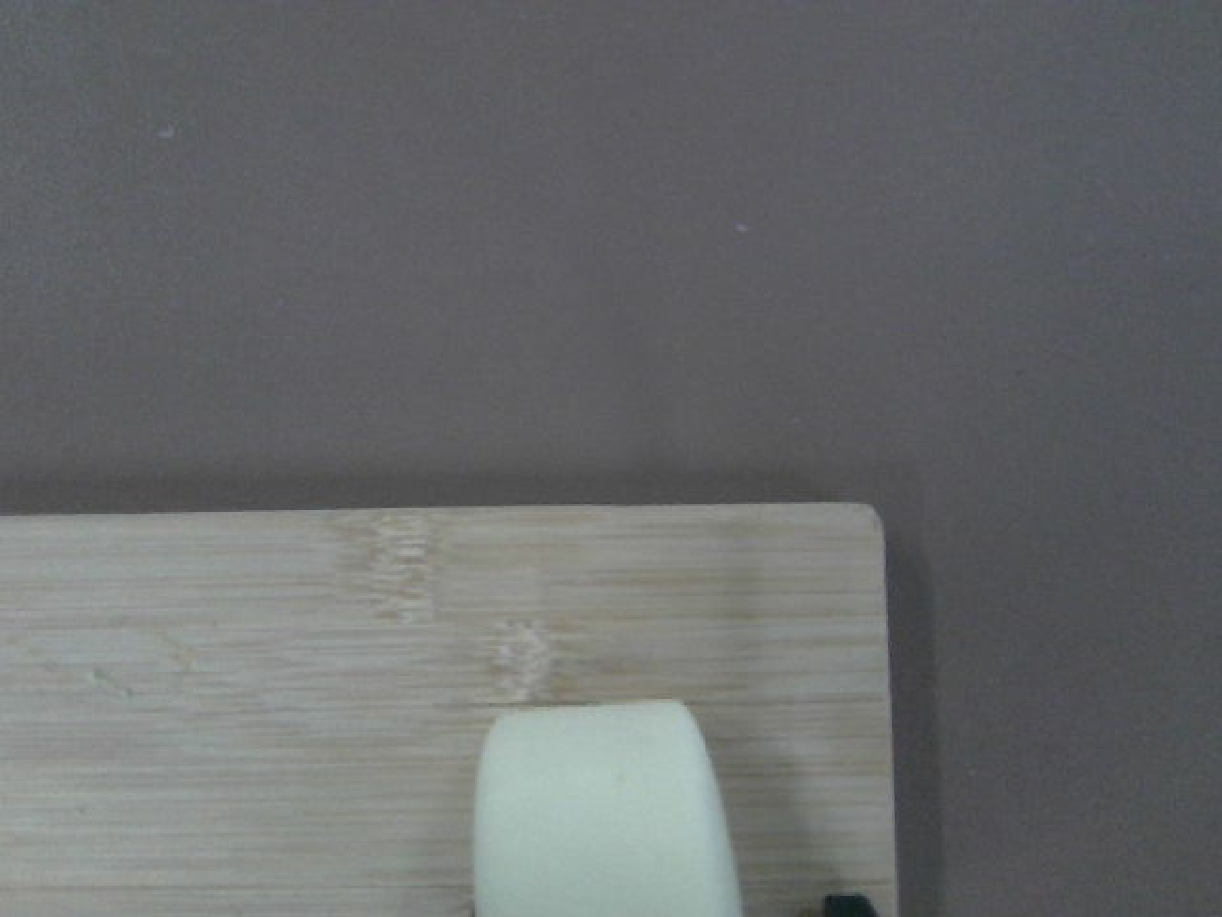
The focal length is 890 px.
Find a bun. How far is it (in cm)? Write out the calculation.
Position in the image: (604, 810)
Opposite edges: (474, 809), (724, 809)
Size in the image = 724 − 474 = 250 px
True size ≈ 3.8 cm
Distance = focal length × true size / size in the image = 890 × 3.8 / 250 = 13.5 cm
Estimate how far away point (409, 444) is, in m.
0.172
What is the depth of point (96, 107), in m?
0.176
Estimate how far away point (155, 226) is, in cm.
17.5
